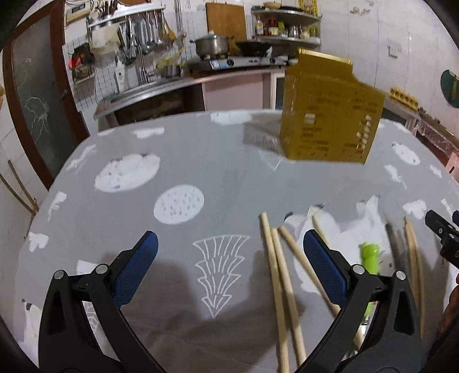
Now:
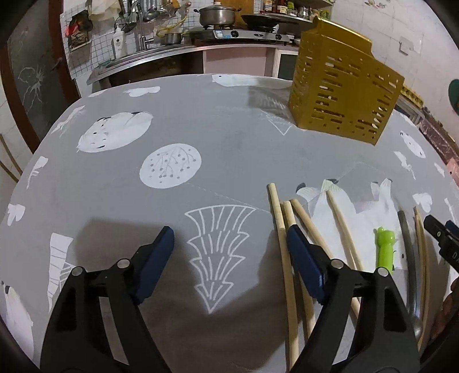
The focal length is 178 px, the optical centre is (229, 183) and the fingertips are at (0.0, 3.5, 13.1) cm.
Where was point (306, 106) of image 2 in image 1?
[293, 139]
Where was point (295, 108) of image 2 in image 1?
[285, 141]
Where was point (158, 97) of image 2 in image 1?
[163, 138]
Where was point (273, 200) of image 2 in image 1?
[264, 226]
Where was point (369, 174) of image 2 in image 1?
[356, 194]
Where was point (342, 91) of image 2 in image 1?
[325, 121]
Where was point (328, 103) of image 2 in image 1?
[313, 134]
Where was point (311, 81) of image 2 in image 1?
[296, 116]
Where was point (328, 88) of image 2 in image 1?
[311, 121]
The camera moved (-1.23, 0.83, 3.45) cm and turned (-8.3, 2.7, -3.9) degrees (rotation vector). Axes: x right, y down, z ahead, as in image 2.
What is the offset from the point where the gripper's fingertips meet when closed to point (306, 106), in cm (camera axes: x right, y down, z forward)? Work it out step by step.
Match in image 1: (293, 139)
Lens distortion: too large to triangulate
Depth ≈ 19.3 cm
Right of the camera ≈ 9.7 cm
Down from the camera ≈ -9.7 cm
Offset = (right, down, depth) - fingertips = (9.7, -9.7, 19.3) - (0.0, 3.5, 13.1) = (9.7, -13.2, 6.2) cm
Would closing now pinch that exact spot? no
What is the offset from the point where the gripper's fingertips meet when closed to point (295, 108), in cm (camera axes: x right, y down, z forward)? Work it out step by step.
Match in image 1: (285, 141)
Lens distortion: too large to triangulate
Depth ≈ 22.2 cm
Right of the camera ≈ 9.3 cm
Down from the camera ≈ -10.6 cm
Offset = (right, down, depth) - fingertips = (9.3, -10.6, 22.2) - (0.0, 3.5, 13.1) = (9.3, -14.1, 9.1) cm
Would closing now pinch that exact spot? no
